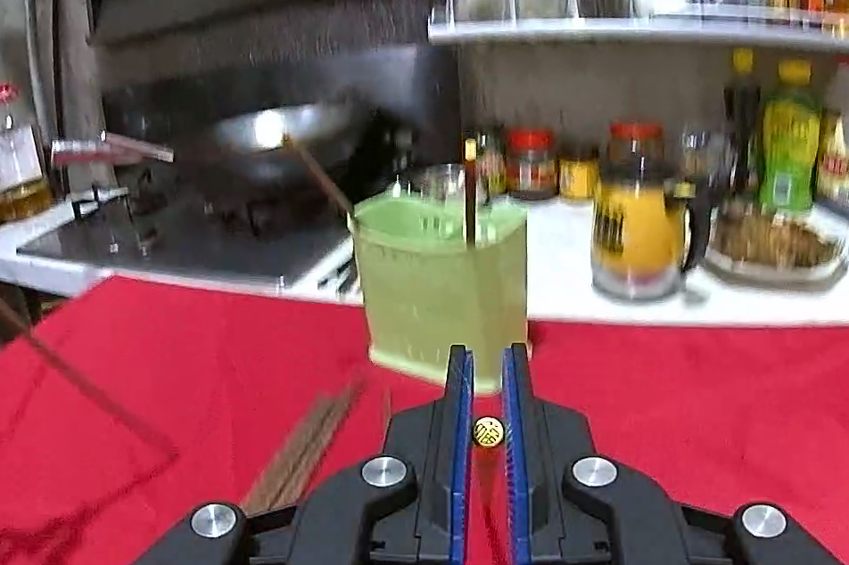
(1) Tell me the width of the green utensil holder in the real world.
A: 10.3 in
B: 2.9 in
C: 5.5 in
Solution: C: 5.5 in
(2) How far are the green utensil holder seen at column 435, row 293 and the red cloth seen at column 693, row 397 from each other?
A: 70.0 in
B: 35.1 in
C: 8.8 in
D: 17.6 in
Solution: C: 8.8 in
(3) What depth would a depth sensor at the camera report for the red cloth?
A: 16.0 in
B: 8.9 in
Solution: A: 16.0 in
